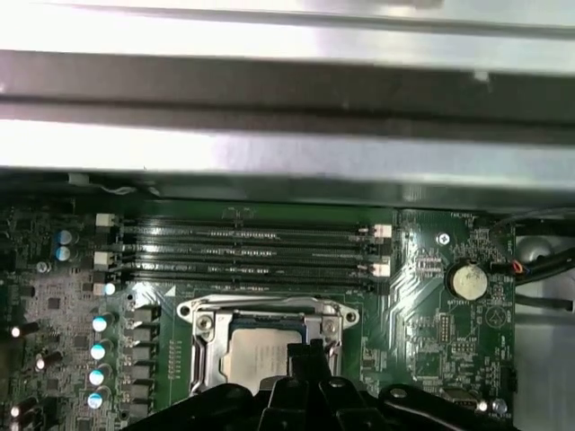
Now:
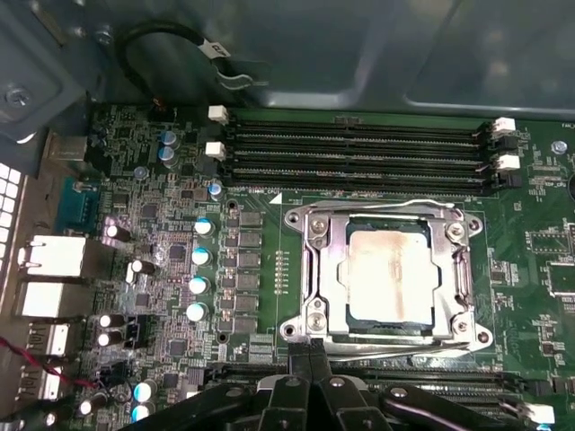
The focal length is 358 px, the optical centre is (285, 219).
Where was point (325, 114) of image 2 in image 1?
[218, 206]
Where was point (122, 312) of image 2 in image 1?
[35, 395]
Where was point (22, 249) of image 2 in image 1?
out of view
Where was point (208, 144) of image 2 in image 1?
[96, 254]
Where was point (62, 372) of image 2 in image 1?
out of view
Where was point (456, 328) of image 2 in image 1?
hidden
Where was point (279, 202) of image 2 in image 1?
[173, 294]
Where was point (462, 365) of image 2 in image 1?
out of view
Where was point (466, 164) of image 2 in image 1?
[349, 260]
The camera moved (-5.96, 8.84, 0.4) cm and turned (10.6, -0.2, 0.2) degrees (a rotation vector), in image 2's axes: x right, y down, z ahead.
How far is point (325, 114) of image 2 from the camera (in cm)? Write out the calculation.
Same point in image 1: (218, 206)
Lens distortion: small
Without the rotation = (218, 206) rotated by (-10.6, 0.2, -0.2) degrees = (219, 273)
Parallax in y = 273 − 114 = 159 px
Pixels from centre = 273 − 219 = 54 px
Depth = (focal length × move down − pixels from centre × move ahead) / parallax = (358 × 8.84 − 54 × 0.4) / 159 = (3164.72 − 21.6) / 159 = 3143.12 / 159 = 19.8 cm
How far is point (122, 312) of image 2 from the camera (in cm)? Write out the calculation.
Same point in image 1: (35, 395)
Lens distortion: small
Without the rotation = (35, 395) rotated by (-10.6, 0.2, -0.2) degrees = (8, 487)
Parallax in y = 487 − 312 = 175 px
Pixels from centre = 487 − 219 = 268 px
Depth = (focal length × move down − pixels from centre × move ahead) / parallax = (358 × 8.84 − 268 × 0.4) / 175 = (3164.72 − 107.2) / 175 = 3057.52 / 175 = 17.5 cm
